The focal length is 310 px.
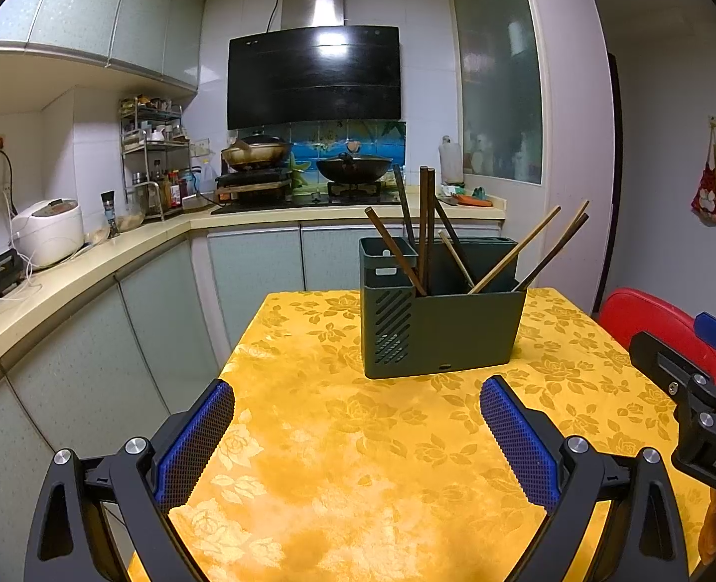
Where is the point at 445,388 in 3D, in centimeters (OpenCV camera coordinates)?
(10.8, 12.1, 35.5)

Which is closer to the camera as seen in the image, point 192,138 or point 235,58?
point 235,58

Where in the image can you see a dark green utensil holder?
(440, 319)

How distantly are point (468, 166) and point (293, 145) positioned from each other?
0.883 metres

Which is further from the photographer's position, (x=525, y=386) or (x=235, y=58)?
(x=235, y=58)

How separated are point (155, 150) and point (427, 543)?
162.5 centimetres

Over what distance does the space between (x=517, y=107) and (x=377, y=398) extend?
3.437ft

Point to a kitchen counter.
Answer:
(61, 289)

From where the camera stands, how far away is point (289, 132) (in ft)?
4.536

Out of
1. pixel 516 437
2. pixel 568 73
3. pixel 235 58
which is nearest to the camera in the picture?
pixel 516 437

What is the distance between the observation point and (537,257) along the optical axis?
83.3 cm

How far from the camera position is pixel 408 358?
1.210 ft

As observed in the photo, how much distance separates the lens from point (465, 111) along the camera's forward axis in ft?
4.284

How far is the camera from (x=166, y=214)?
1102 millimetres

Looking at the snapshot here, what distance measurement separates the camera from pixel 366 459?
0.864 feet

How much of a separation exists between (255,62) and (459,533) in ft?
5.560

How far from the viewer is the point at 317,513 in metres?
0.207

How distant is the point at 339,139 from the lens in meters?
1.411

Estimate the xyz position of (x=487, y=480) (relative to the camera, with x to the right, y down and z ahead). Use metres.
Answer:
(0.121, 0.176, 0.227)

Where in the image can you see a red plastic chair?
[659,329]

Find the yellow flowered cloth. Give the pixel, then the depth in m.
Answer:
(370,468), 0.253 m

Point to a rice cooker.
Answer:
(49, 231)
